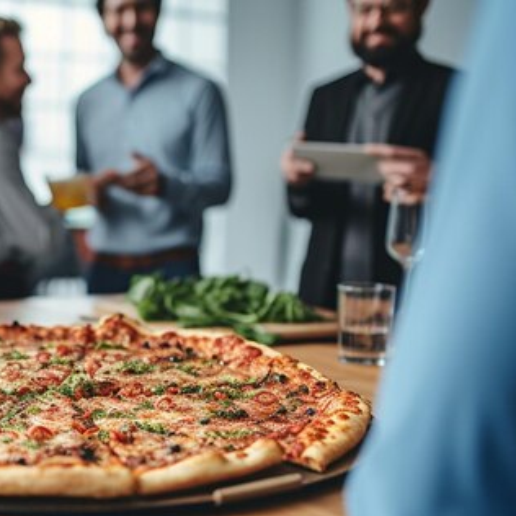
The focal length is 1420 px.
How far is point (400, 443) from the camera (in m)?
0.95
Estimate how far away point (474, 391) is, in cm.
93.3
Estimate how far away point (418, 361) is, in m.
0.94
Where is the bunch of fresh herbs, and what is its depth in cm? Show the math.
Position in the image: (217, 304)
Edges: (128, 293), (320, 317)
Size in pixels = sqrt((320 - 128)**2 + (317 - 293)**2) = 193 px
Real size ~ 24.5 cm
Distance from the camera = focal length * real size / size in pixels = 1420 * 24.5 / 193 = 180.3 cm
